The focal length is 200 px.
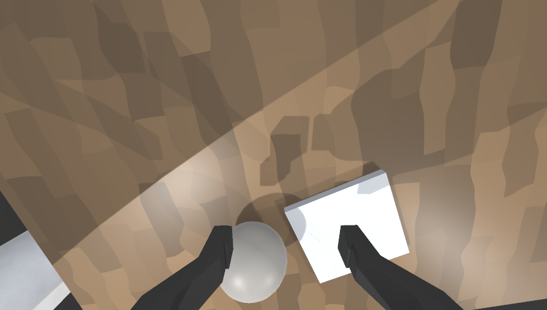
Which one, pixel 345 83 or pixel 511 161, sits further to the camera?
pixel 511 161

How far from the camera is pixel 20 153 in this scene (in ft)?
0.52

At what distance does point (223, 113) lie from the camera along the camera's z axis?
0.15m

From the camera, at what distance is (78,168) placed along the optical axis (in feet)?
0.54

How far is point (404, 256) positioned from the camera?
0.20 meters

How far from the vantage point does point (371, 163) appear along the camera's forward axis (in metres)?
0.17

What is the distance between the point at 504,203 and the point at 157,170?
30.7 cm

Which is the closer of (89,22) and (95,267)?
(89,22)

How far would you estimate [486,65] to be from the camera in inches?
5.71

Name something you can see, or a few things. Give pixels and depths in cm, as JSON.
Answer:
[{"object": "ball", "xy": [255, 263], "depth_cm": 13.4}, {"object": "tile", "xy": [347, 208], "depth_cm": 17.1}]

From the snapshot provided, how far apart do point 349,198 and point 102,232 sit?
22.3cm

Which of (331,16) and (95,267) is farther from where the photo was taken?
(95,267)

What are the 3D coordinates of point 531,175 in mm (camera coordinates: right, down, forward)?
(223, 18, 173)

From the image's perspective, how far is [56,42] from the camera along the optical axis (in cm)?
13.6

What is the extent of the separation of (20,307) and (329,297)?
36.0cm

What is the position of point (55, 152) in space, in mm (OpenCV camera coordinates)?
(-174, -2, 159)

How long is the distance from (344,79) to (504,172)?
164mm

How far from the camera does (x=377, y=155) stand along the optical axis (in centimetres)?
16.5
